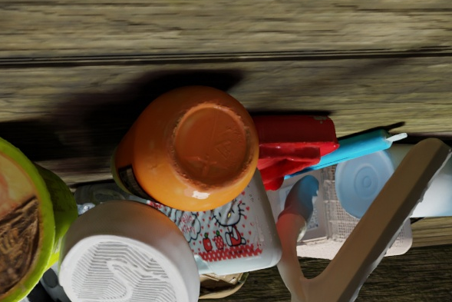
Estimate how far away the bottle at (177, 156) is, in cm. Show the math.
Edge pixels: (112, 159), (258, 159)
Physical size ≈ 8.7 cm
Size in pixels = 258 - 112 = 146 px
Focal length ≈ 700 px
Distance = focal length × physical size / size in pixels = 700 × 8.7 / 146 = 41.7 cm
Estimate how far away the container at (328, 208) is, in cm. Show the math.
Edge pixels: (268, 191), (411, 245)
Physical size ≈ 14.5 cm
Size in pixels = √((411 - 268)² + (245 - 191)²) = 153 px
Distance = focal length × physical size / size in pixels = 700 × 14.5 / 153 = 66.3 cm
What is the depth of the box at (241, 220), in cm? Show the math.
Edge pixels: (191, 248), (334, 133)
Physical size ≈ 13.9 cm
Size in pixels = √((334 - 191)² + (248 - 133)²) = 184 px
Distance = focal length × physical size / size in pixels = 700 × 13.9 / 184 = 52.9 cm
